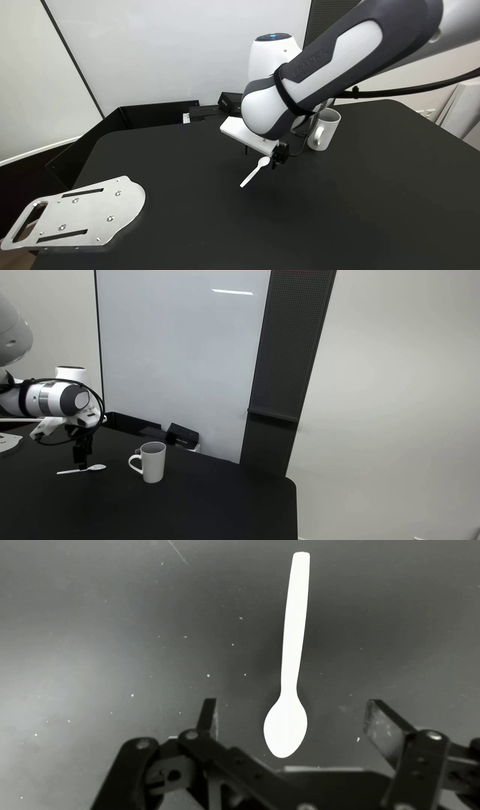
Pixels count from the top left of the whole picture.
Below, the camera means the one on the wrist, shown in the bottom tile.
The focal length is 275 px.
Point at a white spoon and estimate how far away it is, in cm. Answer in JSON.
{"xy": [293, 652], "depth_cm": 19.0}
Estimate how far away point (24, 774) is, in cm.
21.9
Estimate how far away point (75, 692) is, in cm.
19.5
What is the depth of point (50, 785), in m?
0.223
